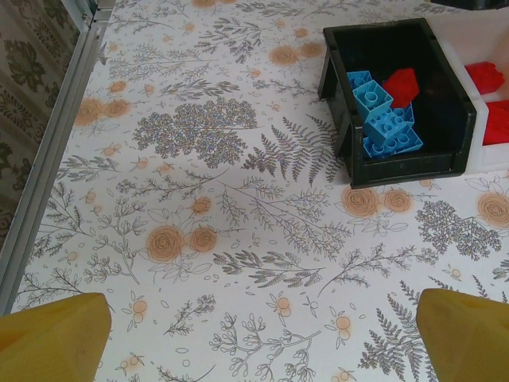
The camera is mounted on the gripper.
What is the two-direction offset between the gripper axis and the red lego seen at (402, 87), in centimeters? 16.1 cm to the right, 2.6 cm up
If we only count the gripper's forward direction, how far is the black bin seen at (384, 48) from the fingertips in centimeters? roughly 34.3 cm
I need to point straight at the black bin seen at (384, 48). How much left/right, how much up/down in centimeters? 15.1 cm to the right, 6.6 cm up
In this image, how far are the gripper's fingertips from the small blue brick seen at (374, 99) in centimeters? roughly 31.5 cm
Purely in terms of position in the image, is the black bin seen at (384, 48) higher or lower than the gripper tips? higher
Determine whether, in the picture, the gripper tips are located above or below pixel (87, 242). below
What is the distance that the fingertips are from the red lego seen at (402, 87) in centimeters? roughly 33.8 cm
